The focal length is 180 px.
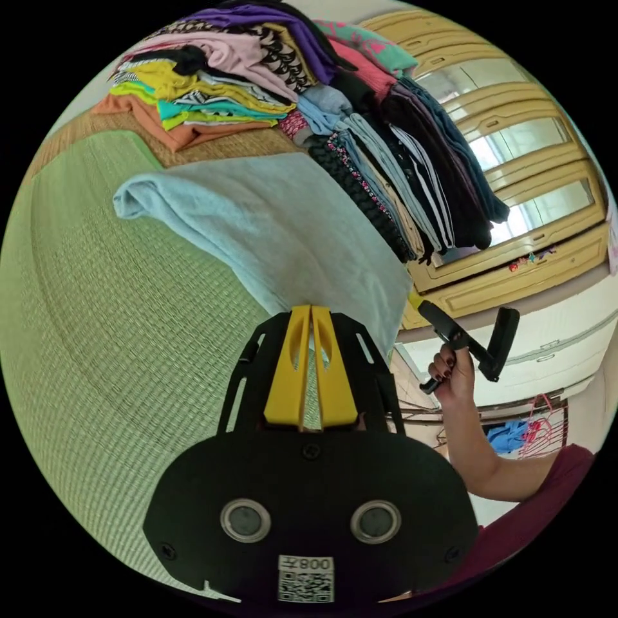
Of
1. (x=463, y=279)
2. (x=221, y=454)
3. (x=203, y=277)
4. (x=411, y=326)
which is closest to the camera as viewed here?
(x=221, y=454)

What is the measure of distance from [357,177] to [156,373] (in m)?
0.762

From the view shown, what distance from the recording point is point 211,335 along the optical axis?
9.80 inches

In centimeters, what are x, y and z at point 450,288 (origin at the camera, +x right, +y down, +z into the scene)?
(119.8, -23.5, 128.2)

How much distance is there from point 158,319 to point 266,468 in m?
0.264

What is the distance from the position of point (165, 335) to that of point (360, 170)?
718 millimetres

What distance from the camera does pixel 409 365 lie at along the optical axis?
2266mm

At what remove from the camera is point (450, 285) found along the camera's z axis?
128.9 centimetres

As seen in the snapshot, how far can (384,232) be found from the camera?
0.627 m

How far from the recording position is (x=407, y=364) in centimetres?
229.4

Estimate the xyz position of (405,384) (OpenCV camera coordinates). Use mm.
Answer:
(1338, 977, 2254)

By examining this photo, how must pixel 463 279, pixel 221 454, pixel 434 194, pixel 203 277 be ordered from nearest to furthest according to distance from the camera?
pixel 221 454 < pixel 203 277 < pixel 434 194 < pixel 463 279

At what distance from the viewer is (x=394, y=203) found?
55.0cm

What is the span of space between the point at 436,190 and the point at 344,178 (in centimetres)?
33.9

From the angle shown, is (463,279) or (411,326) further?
(411,326)

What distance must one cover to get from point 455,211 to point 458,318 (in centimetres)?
148.5

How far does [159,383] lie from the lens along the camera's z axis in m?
0.186

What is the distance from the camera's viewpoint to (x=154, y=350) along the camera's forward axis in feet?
0.631

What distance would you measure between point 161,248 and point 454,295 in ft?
6.130

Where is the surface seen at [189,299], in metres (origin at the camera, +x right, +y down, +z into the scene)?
(-0.185, -0.024, 0.239)

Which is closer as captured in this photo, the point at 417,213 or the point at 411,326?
the point at 417,213

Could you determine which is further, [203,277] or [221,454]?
[203,277]

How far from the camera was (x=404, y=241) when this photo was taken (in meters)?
0.630
